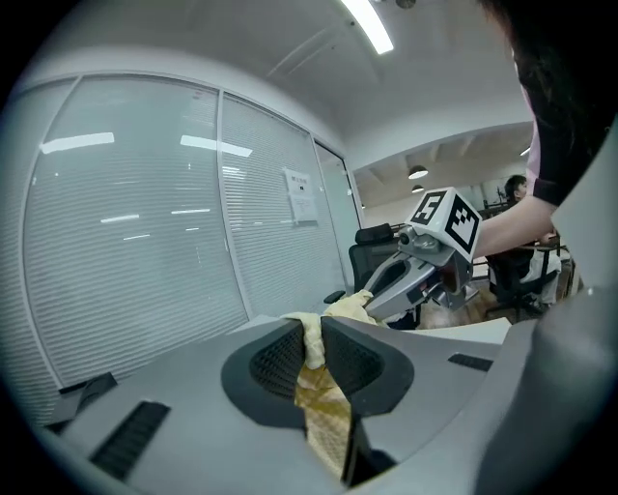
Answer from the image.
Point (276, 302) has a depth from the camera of 87 cm.
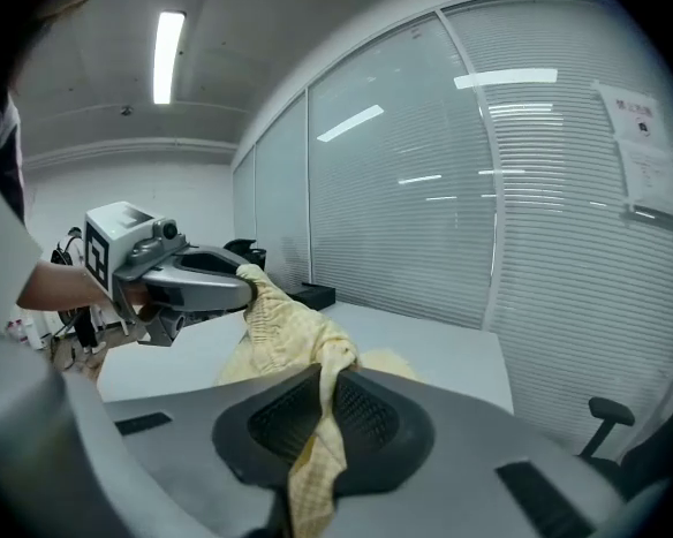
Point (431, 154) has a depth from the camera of 60 cm.
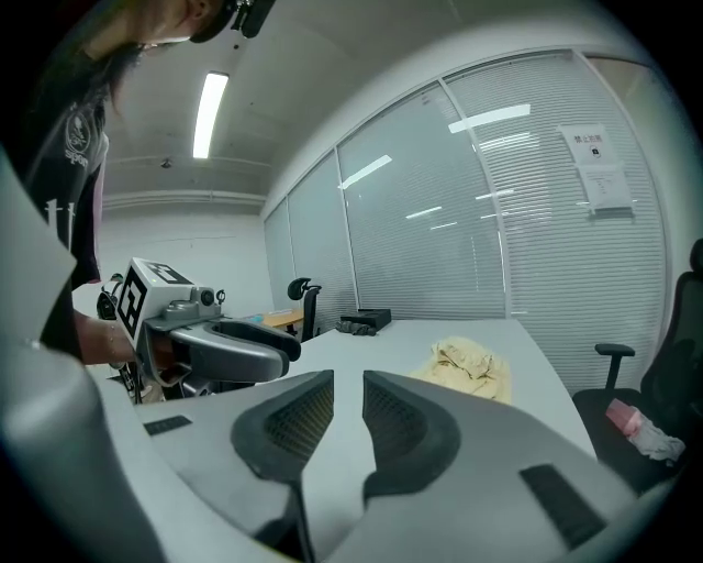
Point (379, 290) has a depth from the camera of 125 cm.
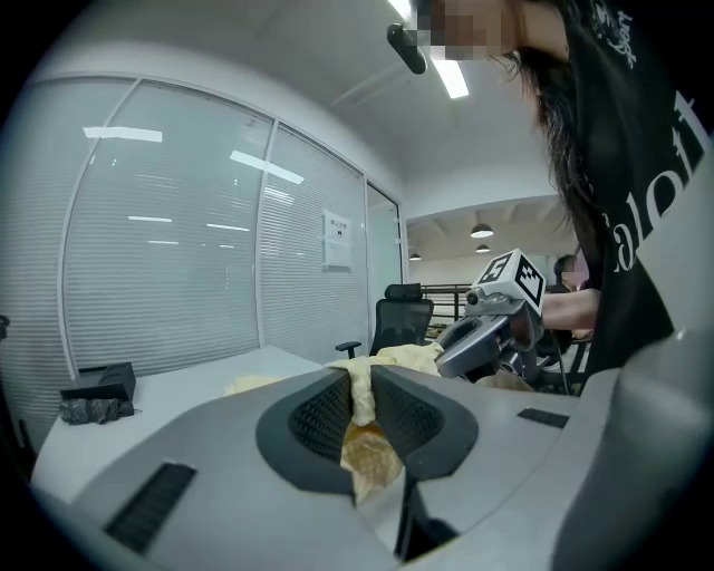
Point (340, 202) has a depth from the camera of 144 cm.
